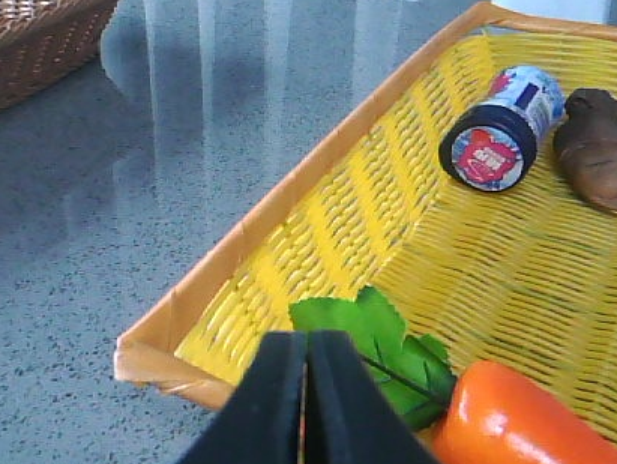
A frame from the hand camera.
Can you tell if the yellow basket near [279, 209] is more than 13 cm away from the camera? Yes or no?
yes
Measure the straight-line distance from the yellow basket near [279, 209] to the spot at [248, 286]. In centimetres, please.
3.6 cm
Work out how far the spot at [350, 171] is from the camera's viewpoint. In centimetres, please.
33.9 cm
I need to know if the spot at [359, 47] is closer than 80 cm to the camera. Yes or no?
yes
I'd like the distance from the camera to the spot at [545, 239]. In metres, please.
0.389 m
